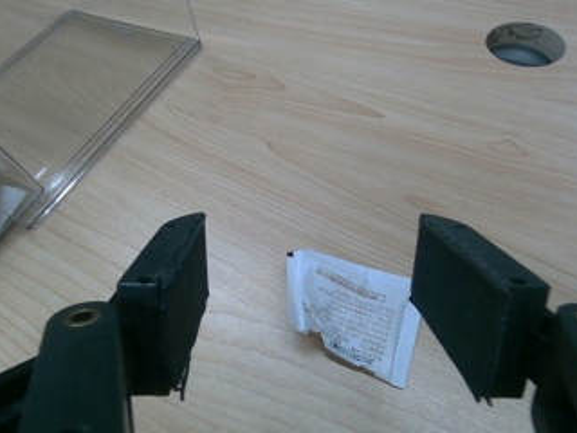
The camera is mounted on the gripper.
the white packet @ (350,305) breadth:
0.06 meters.
